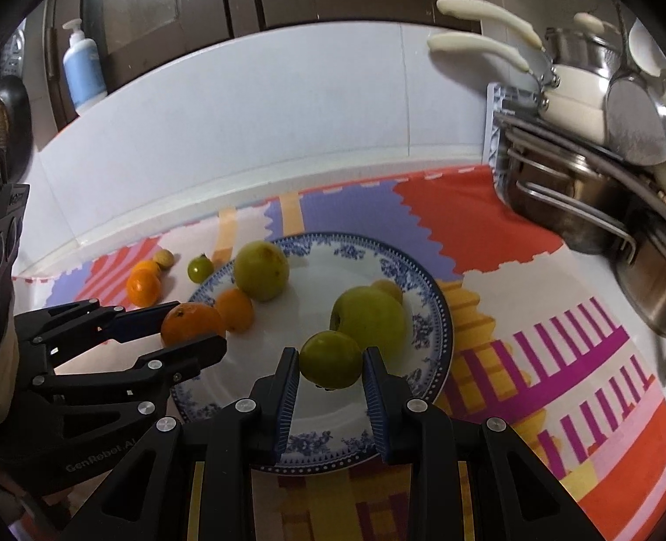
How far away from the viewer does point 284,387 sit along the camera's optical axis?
85 mm

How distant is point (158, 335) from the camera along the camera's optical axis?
21.0 centimetres

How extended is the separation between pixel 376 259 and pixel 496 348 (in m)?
0.13

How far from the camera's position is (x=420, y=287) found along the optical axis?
0.20 meters

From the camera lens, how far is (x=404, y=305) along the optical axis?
0.20 metres

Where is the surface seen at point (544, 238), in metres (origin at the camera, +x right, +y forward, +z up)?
(0.242, 0.239, 0.040)

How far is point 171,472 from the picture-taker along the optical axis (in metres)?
0.04

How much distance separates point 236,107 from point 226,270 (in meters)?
0.20

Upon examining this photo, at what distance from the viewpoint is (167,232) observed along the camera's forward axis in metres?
0.34

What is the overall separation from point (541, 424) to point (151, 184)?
1.625ft

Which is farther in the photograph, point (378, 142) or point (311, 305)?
point (378, 142)

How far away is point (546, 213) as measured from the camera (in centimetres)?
23.4

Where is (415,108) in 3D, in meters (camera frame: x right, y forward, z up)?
(0.113, 0.308, 0.222)

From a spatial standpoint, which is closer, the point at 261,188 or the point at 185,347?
the point at 185,347

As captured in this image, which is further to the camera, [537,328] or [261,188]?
[261,188]

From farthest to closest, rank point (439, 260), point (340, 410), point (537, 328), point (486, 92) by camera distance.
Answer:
point (486, 92)
point (439, 260)
point (537, 328)
point (340, 410)

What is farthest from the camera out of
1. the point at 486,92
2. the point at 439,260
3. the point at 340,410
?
the point at 486,92

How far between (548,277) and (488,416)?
0.540ft

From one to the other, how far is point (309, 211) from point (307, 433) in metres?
0.26

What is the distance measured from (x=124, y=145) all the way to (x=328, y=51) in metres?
0.30

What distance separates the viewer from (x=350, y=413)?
0.14 m

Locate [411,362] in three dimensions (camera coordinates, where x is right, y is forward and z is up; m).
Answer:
(0.050, 0.160, -0.058)

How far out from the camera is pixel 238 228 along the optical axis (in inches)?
13.00
